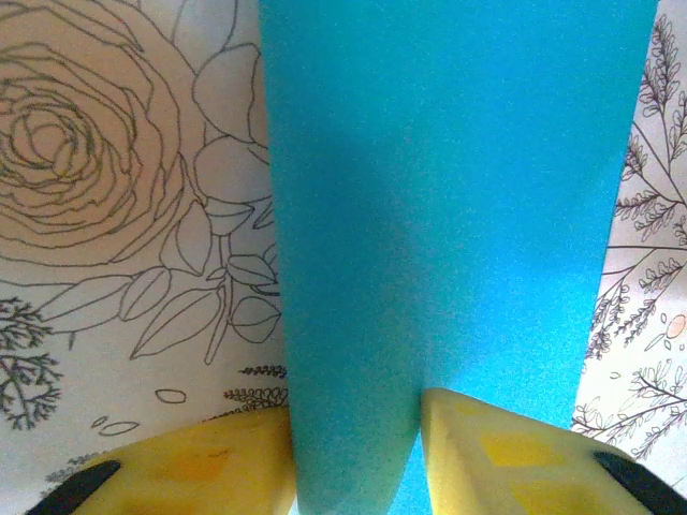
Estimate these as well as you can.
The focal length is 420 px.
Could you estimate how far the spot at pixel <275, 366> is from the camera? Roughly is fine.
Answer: The spot at pixel <275, 366> lies at roughly 3 in from the camera.
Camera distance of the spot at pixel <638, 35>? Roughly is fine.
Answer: From where the picture was taken, the spot at pixel <638, 35> is about 4 in away.
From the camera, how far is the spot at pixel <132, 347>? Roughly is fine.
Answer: As far as I can tell, the spot at pixel <132, 347> is 3 in from the camera.
